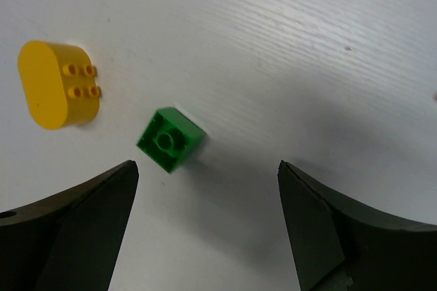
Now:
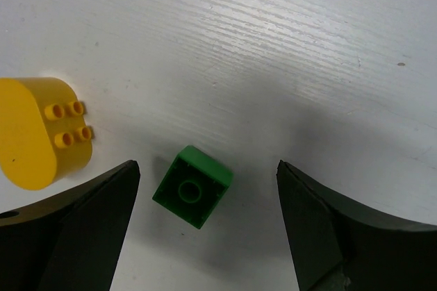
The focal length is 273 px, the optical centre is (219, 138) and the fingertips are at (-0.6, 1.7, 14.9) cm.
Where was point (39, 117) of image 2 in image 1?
[58, 73]
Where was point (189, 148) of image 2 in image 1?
[170, 108]
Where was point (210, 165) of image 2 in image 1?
[184, 123]
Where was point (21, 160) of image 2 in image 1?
[42, 105]
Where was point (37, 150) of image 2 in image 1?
[55, 98]
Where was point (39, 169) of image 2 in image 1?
[55, 113]
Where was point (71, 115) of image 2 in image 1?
[84, 75]
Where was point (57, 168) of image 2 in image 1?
[67, 114]
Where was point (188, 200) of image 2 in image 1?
[163, 148]
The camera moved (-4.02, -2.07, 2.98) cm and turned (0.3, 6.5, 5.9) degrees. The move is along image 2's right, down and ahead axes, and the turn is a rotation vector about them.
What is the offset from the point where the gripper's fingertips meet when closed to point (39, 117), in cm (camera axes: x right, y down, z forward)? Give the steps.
In image 1: (58, 73)
Lens distortion: small
With the camera's turn undone = (58, 73) rotated by (-0.3, -6.5, -5.9) degrees = (7, 89)
Disparity in x = 7 - 39 = -32 px
Pixels from centre = 7 - 219 = -212 px
Depth = (focal length * move right - pixels from centre * move ahead) / disparity = (273 * (-4.02) - (-212) * 2.98) / (-32) = (-1097.46 - (-631.76)) / (-32) = -465.7 / (-32) = 14.6 cm
Right of the camera = (x - centre x) * depth / focal length = (39 - 219) * 14.6 / 273 = -9.6 cm
Down from the camera = (y - centre y) * depth / focal length = (117 - 138) * 14.6 / 273 = -1.1 cm
From the fingertips = (right, down, depth) - fingertips = (-9.6, -1.1, 14.6) - (-0.6, 1.7, 14.9) = (-9.0, -2.8, -0.3) cm
Between the fingers? no
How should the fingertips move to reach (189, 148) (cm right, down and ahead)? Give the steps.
In image 1: (170, 108)
Lens distortion: small
With the camera's turn undone = (170, 108) rotated by (-0.3, -6.5, -5.9) degrees = (134, 116)
Disparity in x = 134 - 189 = -55 px
Pixels from centre = 134 - 219 = -85 px
Depth = (focal length * move right - pixels from centre * move ahead) / disparity = (273 * (-4.02) - (-85) * 2.98) / (-55) = (-1097.46 - (-253.3)) / (-55) = -844.16 / (-55) = 15.3 cm
Right of the camera = (x - centre x) * depth / focal length = (189 - 219) * 15.3 / 273 = -1.7 cm
Down from the camera = (y - centre y) * depth / focal length = (148 - 138) * 15.3 / 273 = 0.6 cm
From the fingertips = (right, down, depth) - fingertips = (-1.7, 0.6, 15.3) - (-0.6, 1.7, 14.9) = (-1.1, -1.1, 0.4) cm
Between the fingers? maybe
